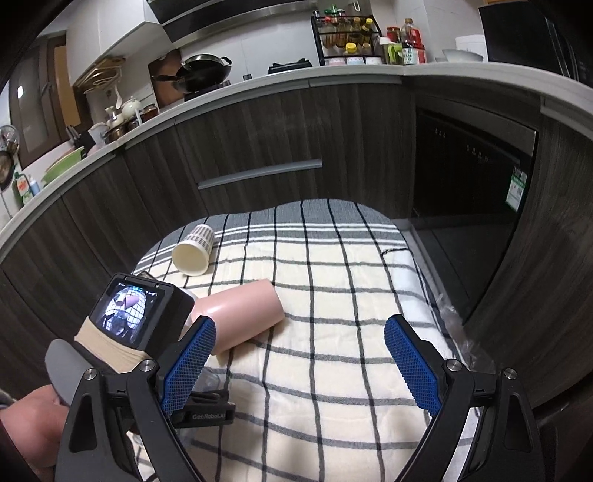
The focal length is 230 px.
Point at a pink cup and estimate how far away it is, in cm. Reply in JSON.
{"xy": [241, 312], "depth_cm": 25.4}
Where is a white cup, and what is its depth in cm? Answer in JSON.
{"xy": [190, 256], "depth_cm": 38.2}
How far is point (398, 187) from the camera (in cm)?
94.9
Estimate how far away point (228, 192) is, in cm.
101.6
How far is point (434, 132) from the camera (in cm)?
59.7
